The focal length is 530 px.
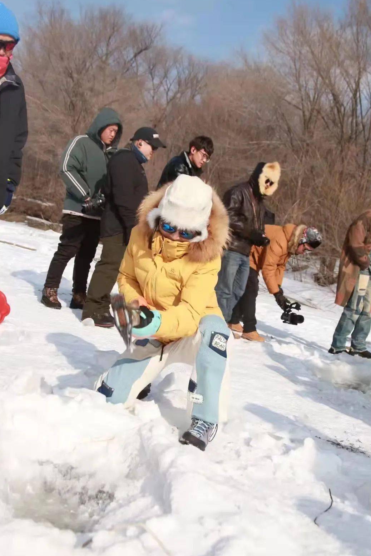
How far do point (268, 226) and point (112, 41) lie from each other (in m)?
21.5

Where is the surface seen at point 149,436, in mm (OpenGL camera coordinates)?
(-156, -679, -2291)

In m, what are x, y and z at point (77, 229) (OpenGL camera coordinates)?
(-1.01, 0.45, -4.98)

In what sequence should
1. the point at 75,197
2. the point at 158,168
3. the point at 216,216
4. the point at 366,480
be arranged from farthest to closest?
1. the point at 158,168
2. the point at 75,197
3. the point at 216,216
4. the point at 366,480

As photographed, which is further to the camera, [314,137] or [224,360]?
[314,137]

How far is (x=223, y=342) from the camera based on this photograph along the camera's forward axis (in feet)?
8.49

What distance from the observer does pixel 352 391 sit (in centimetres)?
429

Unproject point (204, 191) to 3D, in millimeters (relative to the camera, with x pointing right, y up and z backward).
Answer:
(93, 428, -2649)

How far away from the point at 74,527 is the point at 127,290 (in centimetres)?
128

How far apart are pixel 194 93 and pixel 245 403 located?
26.3 meters

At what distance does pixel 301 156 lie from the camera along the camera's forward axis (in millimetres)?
14950

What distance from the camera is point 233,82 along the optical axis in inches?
796

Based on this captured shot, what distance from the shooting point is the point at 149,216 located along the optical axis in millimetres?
2752

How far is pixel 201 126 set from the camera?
70.5 feet

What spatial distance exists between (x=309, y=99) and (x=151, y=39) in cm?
1565

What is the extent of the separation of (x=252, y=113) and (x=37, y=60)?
8.63m

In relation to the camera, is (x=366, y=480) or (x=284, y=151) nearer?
(x=366, y=480)

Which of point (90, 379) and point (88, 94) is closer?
point (90, 379)

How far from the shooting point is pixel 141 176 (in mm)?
4583

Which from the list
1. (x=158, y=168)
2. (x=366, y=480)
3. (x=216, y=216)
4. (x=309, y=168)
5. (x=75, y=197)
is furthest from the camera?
(x=158, y=168)

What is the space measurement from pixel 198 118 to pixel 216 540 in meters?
21.7

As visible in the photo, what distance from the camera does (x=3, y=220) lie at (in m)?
14.5

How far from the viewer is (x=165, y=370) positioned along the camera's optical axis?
3.80 m
